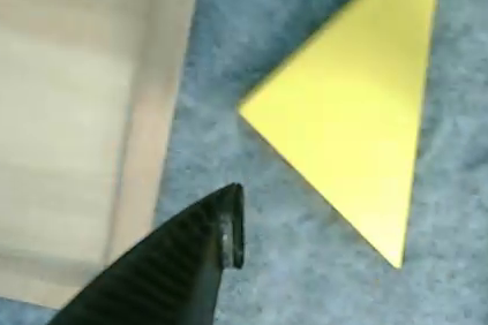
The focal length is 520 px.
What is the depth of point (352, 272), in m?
0.17
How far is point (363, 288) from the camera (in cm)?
16.9
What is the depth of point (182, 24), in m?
0.14
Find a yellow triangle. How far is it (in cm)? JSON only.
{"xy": [339, 110], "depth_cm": 14.1}
